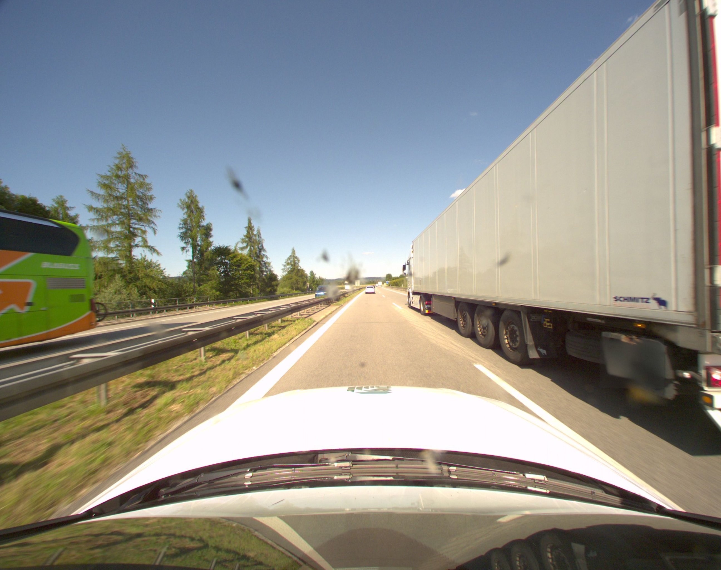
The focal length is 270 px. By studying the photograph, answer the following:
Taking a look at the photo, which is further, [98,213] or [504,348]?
[98,213]

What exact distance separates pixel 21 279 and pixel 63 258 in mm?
1228

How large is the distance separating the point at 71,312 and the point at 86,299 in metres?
0.62

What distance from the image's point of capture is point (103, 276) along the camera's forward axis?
9.71 meters

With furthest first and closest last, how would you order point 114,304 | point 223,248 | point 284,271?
point 284,271
point 223,248
point 114,304

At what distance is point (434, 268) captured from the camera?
10547 millimetres

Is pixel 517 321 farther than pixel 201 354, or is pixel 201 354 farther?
pixel 201 354

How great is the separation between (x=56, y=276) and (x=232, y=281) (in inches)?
1185

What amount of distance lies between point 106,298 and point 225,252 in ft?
89.0

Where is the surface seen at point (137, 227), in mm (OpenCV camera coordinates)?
(-20401, -4958, 24120)

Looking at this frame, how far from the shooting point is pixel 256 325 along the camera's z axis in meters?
7.18

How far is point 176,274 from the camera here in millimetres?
27569

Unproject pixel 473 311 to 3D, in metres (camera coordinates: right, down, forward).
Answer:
(2.80, 0.71, 6.98)

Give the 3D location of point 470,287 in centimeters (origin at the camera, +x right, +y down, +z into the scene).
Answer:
(265, 9, 679)

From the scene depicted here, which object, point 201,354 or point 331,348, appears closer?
point 201,354

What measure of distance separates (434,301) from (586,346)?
26.8 feet

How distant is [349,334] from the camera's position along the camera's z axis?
823 centimetres

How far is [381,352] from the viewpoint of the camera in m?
6.06

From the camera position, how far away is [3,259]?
705 cm

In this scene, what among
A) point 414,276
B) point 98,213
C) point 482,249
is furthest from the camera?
point 98,213

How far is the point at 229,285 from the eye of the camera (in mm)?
39308

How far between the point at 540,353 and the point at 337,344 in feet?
14.5

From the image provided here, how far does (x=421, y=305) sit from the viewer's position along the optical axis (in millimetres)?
13590
